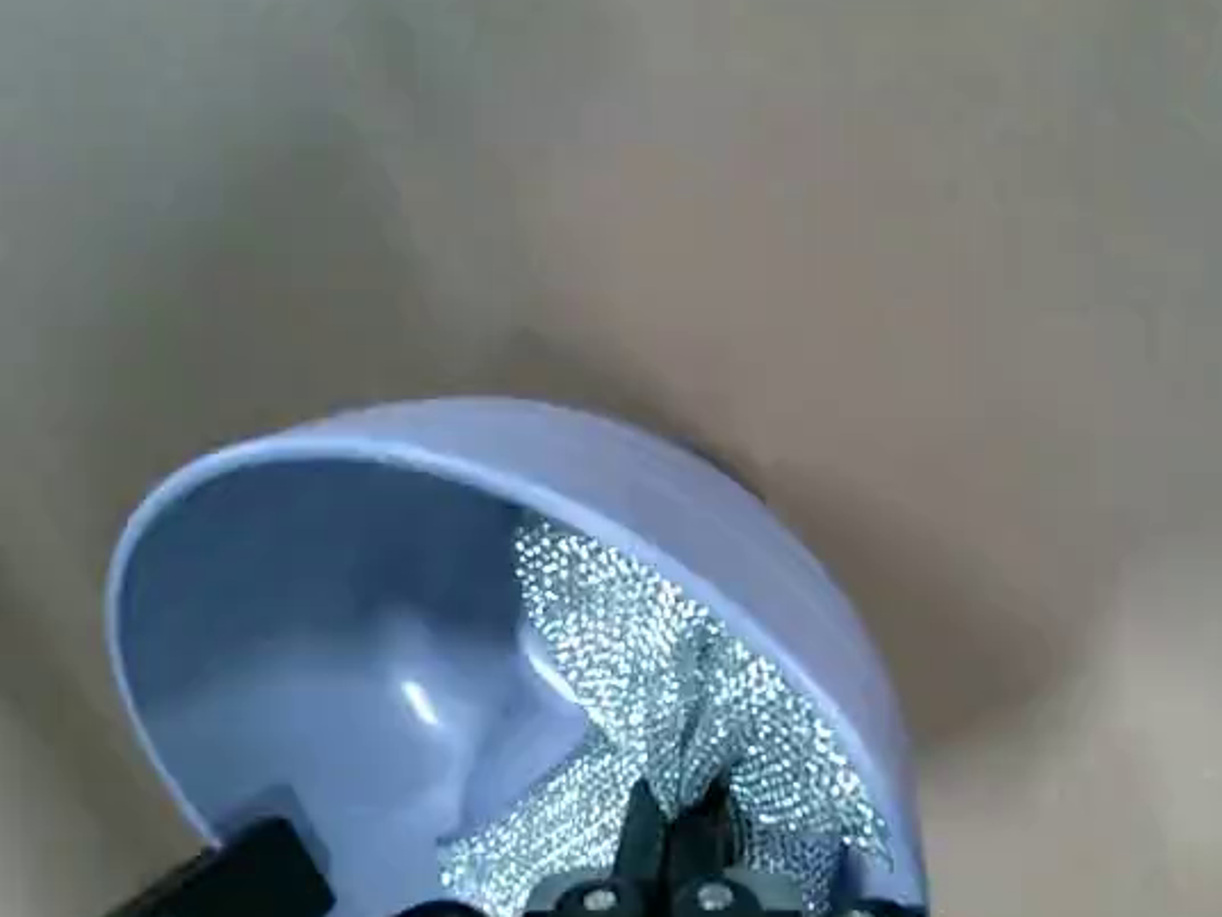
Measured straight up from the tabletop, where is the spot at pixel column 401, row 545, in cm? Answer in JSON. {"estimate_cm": 1.8}
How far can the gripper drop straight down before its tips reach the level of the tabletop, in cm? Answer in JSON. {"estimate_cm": 3.2}
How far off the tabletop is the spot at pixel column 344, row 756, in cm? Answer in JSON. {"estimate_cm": 3.4}
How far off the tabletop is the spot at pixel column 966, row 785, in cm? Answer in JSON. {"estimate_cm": 0.0}
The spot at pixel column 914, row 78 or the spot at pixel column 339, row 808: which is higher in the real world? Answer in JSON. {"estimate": "spot at pixel column 339, row 808"}
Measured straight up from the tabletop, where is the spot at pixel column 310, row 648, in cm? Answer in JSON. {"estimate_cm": 3.1}
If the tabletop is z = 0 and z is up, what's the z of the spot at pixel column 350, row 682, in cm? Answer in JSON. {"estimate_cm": 2.7}
